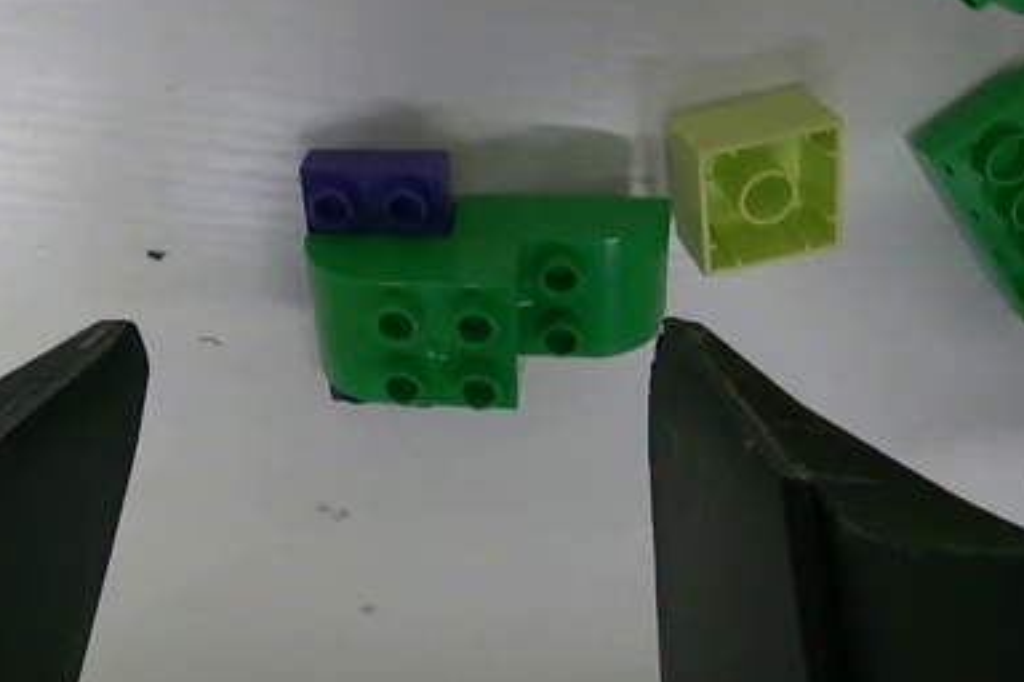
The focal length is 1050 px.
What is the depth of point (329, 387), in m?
0.250
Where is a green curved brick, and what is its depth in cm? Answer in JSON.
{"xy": [481, 305], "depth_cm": 20.8}
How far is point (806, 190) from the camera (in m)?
0.227
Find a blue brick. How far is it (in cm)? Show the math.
Position in the image: (374, 195)
Edge pixels: (302, 193), (449, 193)
Apparent size = 449 - 302 = 147 px
Physical size ~ 3.1 cm
Depth = focal length * physical size / apparent size = 1050 * 3.1 / 147 = 22.1 cm
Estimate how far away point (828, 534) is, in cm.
7.8
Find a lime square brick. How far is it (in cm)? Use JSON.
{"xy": [756, 179], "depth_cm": 22.4}
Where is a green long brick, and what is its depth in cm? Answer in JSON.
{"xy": [1022, 190], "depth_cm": 24.6}
